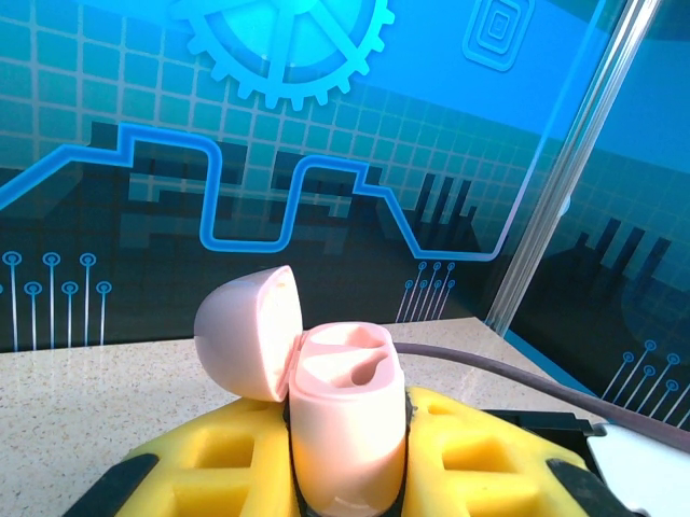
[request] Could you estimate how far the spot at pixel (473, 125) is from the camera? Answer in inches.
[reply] 27.5 inches.
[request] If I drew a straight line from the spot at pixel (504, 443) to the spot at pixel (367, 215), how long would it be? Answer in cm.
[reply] 62.2 centimeters.
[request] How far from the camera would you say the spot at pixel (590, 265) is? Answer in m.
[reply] 0.796 meters.
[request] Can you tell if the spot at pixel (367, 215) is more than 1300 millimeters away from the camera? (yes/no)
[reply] No.
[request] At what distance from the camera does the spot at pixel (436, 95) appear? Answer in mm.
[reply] 640 millimeters.
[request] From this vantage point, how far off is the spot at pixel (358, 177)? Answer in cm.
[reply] 64.1 centimeters.
